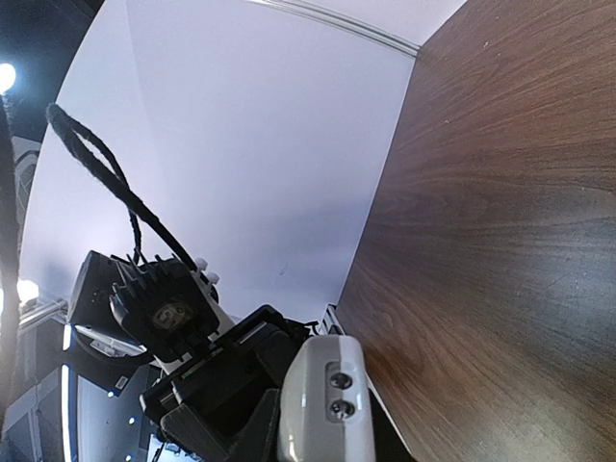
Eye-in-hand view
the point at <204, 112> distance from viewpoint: 0.754 metres.
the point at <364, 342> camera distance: 0.516 metres.
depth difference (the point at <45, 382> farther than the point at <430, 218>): 2.302 metres.
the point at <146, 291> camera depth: 0.112 metres.
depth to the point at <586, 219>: 0.177 metres.
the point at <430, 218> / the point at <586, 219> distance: 0.261 metres.
